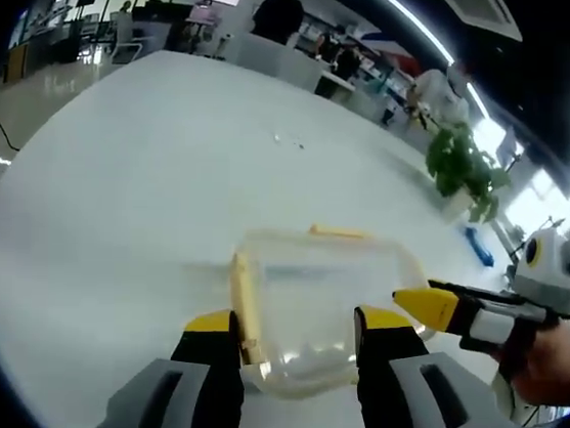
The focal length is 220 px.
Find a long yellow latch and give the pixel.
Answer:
(245, 307)

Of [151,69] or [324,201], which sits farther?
[151,69]

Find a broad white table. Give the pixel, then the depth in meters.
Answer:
(150,169), 0.224 meters

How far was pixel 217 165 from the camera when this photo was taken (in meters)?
0.280

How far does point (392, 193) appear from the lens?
18.83 inches

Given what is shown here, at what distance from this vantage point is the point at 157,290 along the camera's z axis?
14.7cm

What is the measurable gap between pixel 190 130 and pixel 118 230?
0.691 feet

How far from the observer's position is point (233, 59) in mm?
737

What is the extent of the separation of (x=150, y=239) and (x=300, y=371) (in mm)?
176

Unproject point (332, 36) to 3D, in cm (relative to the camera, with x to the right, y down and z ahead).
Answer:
(82.9, -338.9, 303.2)

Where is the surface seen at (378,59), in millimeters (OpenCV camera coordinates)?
(1680, -2873, 3000)

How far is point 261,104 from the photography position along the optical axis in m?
0.502

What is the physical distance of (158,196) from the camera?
0.676 feet

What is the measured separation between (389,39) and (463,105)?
4019 mm

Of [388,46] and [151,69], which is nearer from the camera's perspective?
[151,69]

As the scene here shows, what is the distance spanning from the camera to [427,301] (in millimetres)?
116

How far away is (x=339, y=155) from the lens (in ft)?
1.572

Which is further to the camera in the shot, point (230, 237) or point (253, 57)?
point (253, 57)

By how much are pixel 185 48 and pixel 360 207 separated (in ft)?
13.550

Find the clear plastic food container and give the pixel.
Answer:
(319, 302)

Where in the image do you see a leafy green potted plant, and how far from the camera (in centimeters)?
[465,167], 48.9 centimeters
